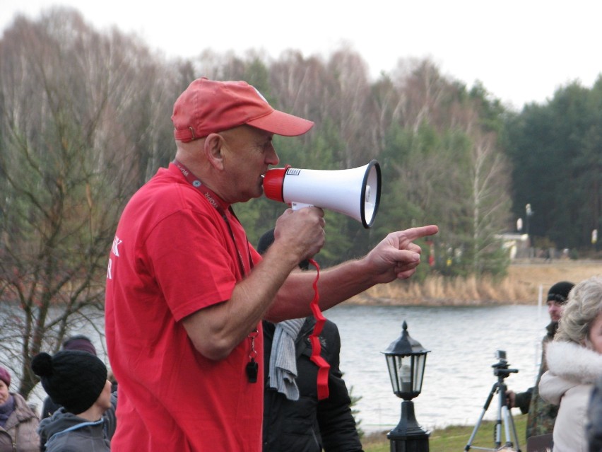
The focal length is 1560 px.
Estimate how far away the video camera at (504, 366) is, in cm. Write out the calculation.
Edge pixels: (497, 350), (513, 373)
Real span ≈ 22.8 cm
Span in pixels = √((513 − 497)² + (373 − 350)²) = 28 px
Depth = focal length × real span ÷ span in pixels = 1560 × 22.8 ÷ 28 = 1270.3 cm
